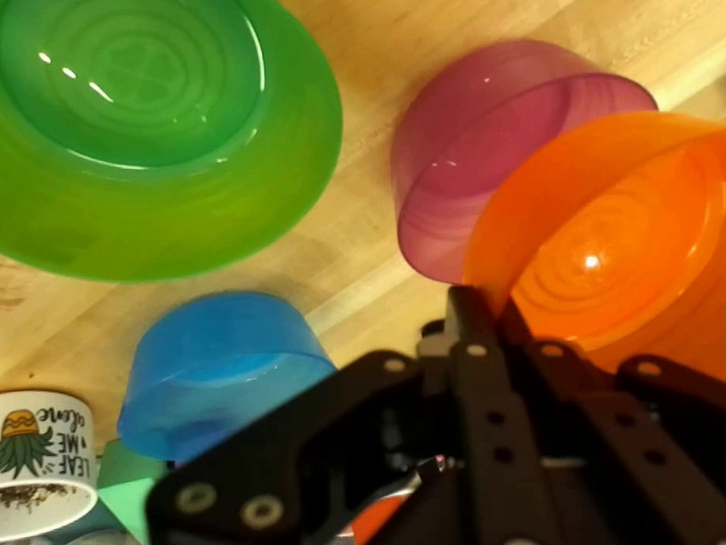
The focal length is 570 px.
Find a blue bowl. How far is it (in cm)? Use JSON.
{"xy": [230, 350], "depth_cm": 27.5}
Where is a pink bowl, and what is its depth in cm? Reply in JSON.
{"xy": [480, 149], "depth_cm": 27.4}
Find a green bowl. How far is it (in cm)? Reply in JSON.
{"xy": [128, 208], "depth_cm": 22.0}
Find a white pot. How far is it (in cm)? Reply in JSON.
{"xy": [7, 463], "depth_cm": 29.1}
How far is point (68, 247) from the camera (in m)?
0.201
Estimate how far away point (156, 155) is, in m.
0.223
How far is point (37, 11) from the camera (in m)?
0.173
